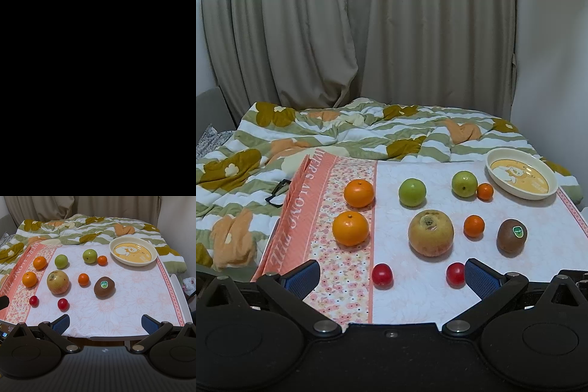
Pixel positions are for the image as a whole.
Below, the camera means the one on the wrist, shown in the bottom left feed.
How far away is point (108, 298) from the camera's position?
326 mm

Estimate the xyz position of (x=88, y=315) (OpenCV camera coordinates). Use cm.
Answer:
(-2.6, 5.8, 30.1)

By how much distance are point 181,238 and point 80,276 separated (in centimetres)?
102.6

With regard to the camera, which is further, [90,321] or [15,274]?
[15,274]

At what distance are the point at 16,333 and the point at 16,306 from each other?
1.126 ft

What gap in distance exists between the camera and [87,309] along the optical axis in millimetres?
311

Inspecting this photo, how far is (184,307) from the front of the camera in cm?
26.3

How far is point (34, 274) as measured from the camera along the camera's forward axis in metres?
0.36

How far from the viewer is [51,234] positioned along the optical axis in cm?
94.0

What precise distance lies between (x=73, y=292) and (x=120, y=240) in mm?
321

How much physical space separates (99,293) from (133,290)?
0.367 feet

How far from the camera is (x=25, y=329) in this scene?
0.234 ft

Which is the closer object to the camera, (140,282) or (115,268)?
(140,282)

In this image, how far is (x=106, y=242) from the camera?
0.78 m

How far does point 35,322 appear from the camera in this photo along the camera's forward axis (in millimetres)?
289

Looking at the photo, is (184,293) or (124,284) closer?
(124,284)

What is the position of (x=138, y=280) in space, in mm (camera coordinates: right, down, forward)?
(137, -44, 359)
